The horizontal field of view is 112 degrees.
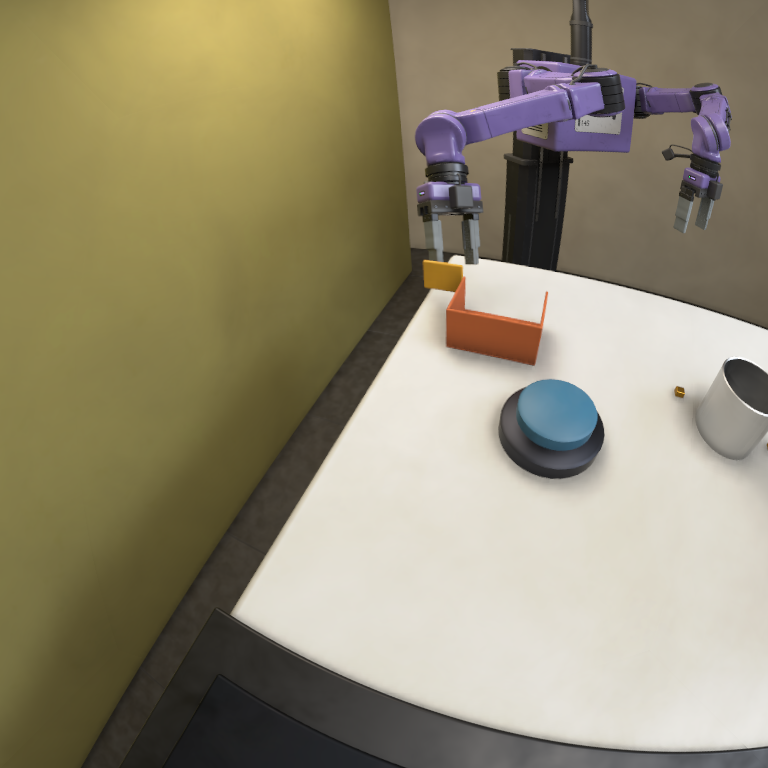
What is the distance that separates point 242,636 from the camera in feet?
0.950

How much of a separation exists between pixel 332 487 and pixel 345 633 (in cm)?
15.8

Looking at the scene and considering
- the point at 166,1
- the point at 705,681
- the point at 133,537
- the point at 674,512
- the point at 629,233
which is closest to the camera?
the point at 705,681

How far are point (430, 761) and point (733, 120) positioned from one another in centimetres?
242.4

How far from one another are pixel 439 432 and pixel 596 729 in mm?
357

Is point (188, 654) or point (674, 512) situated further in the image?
point (674, 512)

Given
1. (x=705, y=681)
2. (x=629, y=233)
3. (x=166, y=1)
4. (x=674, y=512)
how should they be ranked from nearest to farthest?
1. (x=705, y=681)
2. (x=674, y=512)
3. (x=166, y=1)
4. (x=629, y=233)

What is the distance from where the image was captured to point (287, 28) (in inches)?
31.18

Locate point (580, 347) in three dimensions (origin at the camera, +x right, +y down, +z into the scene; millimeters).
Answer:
(291, -54, 532)

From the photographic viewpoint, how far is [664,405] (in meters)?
0.436

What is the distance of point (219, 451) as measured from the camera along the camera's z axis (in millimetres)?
1062

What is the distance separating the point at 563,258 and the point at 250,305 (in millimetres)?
1798

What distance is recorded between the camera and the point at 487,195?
198.2cm

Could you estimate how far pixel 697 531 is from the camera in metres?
0.309

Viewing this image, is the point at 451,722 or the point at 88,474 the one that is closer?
the point at 451,722

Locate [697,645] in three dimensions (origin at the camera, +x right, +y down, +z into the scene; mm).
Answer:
(295, 246, 227)

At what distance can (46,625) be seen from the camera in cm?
53.2

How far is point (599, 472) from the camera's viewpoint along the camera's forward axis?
385mm

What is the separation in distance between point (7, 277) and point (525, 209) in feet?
4.429

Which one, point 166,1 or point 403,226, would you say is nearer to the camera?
point 166,1

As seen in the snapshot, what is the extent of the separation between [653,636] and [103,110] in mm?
1099

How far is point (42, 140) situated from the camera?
39.6 centimetres

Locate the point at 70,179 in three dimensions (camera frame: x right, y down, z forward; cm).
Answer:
(-56.2, -36.7, 47.9)
